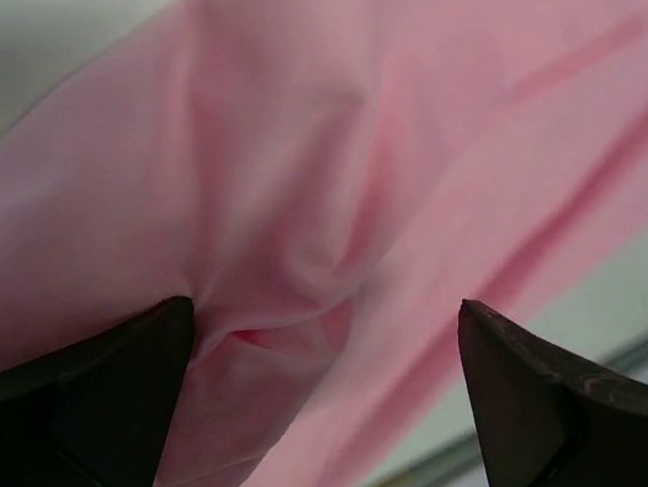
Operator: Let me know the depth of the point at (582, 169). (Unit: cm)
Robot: 21.8 cm
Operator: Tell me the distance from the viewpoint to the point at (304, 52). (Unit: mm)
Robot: 128 mm
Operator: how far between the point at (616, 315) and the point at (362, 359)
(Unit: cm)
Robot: 22.0 cm
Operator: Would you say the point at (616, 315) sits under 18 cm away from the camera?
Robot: no
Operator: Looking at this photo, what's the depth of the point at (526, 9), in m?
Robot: 0.164 m
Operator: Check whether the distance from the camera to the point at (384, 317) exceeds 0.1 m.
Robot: yes
